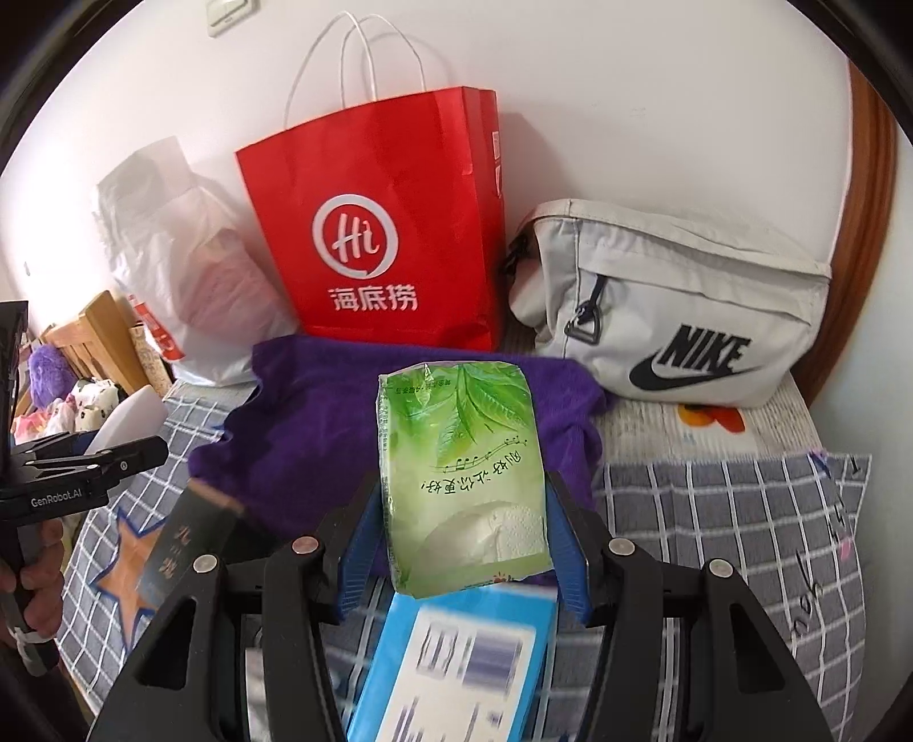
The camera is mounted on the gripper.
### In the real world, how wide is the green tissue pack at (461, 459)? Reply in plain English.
Somewhere near 5.2 centimetres.

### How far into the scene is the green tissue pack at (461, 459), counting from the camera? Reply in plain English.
About 10.9 centimetres.

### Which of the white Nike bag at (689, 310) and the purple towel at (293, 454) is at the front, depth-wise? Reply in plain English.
The white Nike bag is closer.

